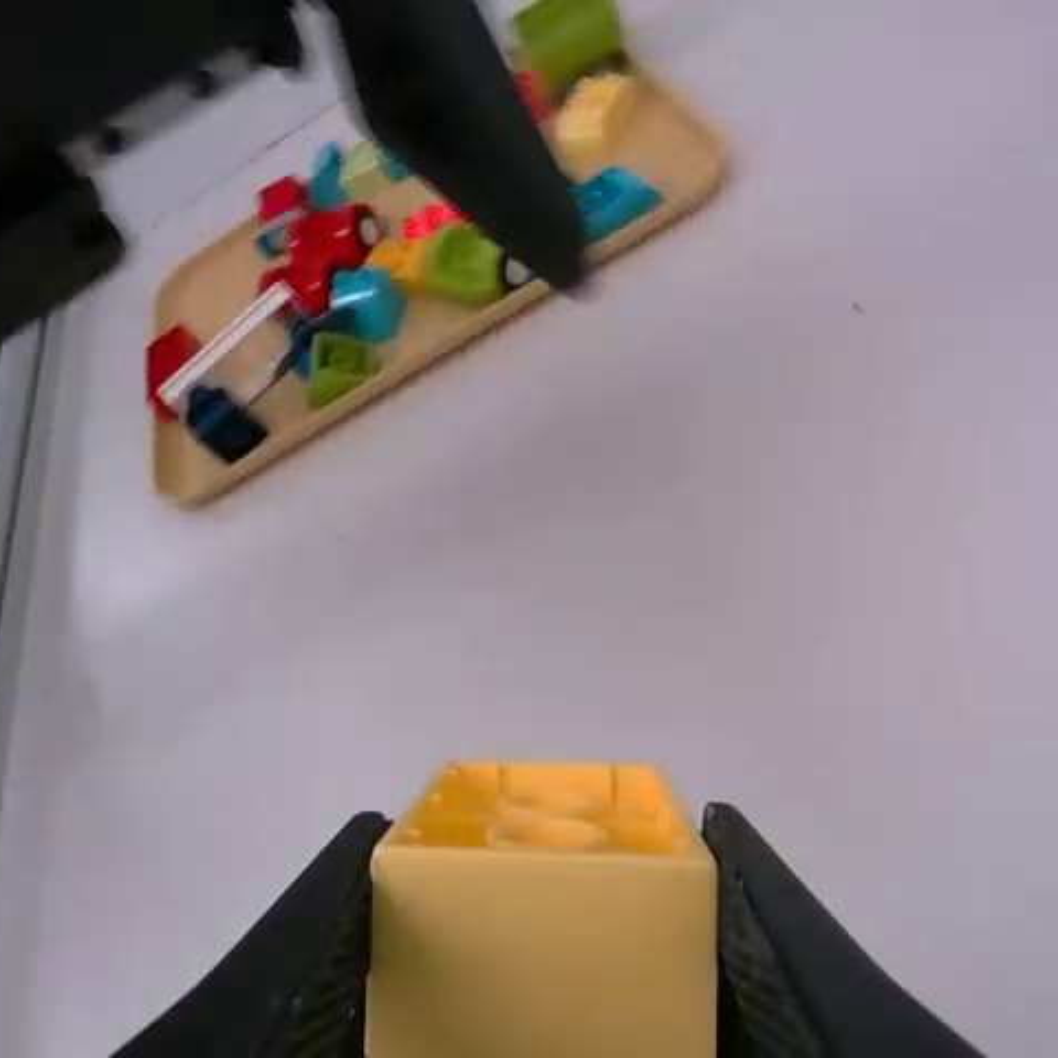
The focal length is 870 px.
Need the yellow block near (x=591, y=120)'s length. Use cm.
5.5 cm
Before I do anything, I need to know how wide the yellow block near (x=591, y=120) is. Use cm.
3.8 cm
